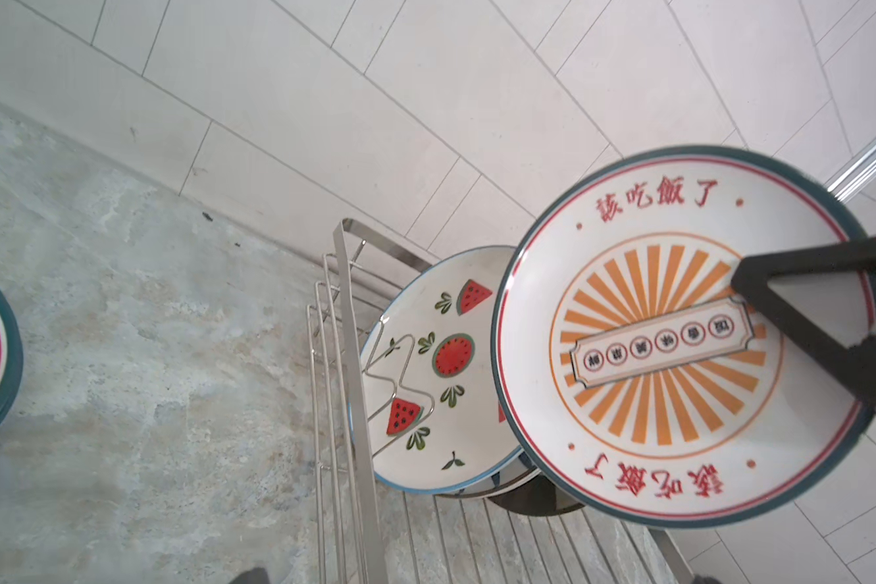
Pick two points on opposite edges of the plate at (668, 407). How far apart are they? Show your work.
Actual size ≈ 18.0 cm
Edge pixels: (671, 148), (688, 526)
Size in the image = √((688 - 671)² + (526 - 148)²) = 378 px
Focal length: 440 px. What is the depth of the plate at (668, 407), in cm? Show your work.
Distance = focal length · actual size / size in the image = 440 · 18.0 / 378 = 21.0 cm
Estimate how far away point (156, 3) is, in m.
0.381
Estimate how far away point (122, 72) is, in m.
0.401
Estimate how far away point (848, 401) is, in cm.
18.1
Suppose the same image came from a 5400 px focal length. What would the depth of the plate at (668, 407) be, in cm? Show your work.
Distance = focal length · actual size / size in the image = 5400 · 18.0 / 378 = 257.1 cm
